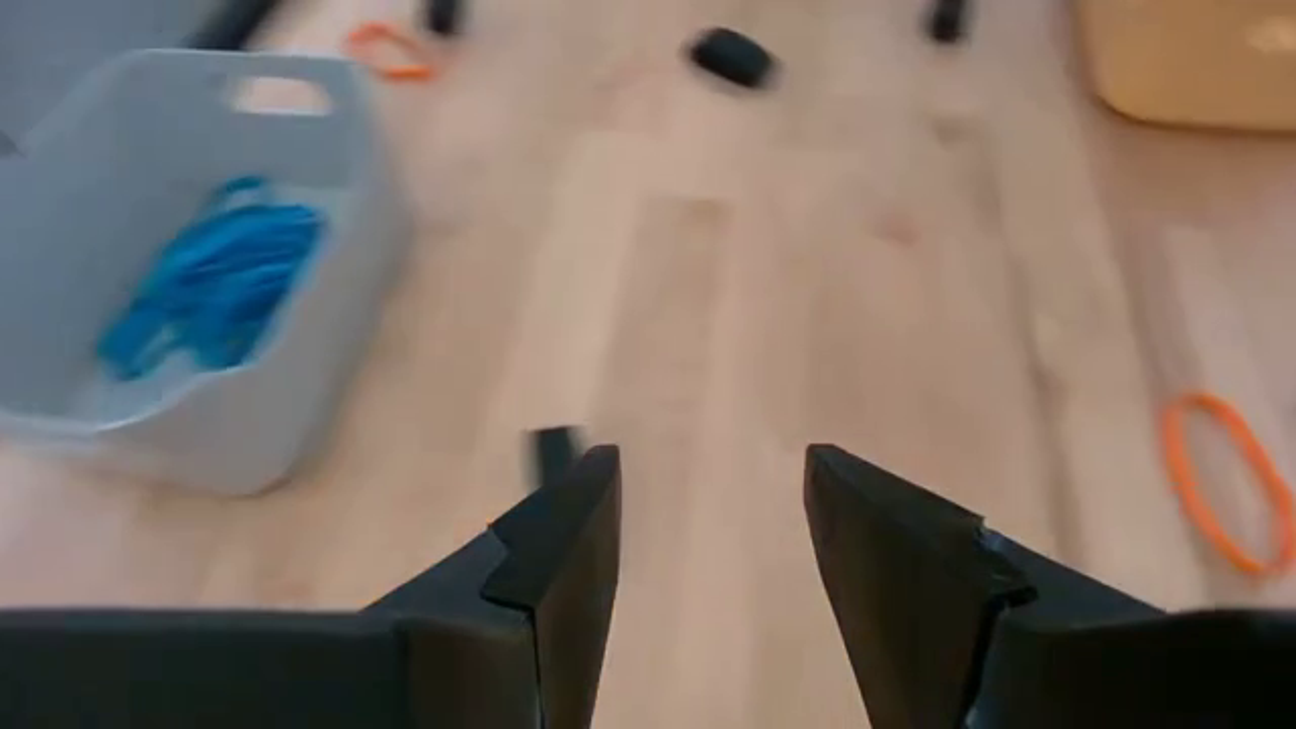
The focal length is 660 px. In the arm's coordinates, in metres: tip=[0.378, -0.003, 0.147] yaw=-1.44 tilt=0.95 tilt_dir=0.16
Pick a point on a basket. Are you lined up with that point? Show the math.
Basket: at (124, 163)
Where the gripper would land if it went straight down: (701, 664)
Error right in the picture: about -0.276 m
Error up in the picture: about 0.219 m
Picture right, in the arm's axes = (cos(yaw), sin(yaw)) = (cos(-1.44), sin(-1.44)) = (0.130, -0.991)
Picture up, in the arm's axes = (-sin(yaw), cos(yaw)) = (0.991, 0.130)
Move = error right * picture right + error up * picture up = -0.276 * (0.130, -0.991) + 0.219 * (0.991, 0.130) = (0.181, 0.302) m
Goal = tip + move = (0.378, -0.003) + (0.181, 0.302) = (0.559, 0.299) m
Length of the move = sqrt(0.181^2 + 0.302^2) = 0.352 m
Lined up (within 0.02 m)? 0.352 >= 0.02, so no
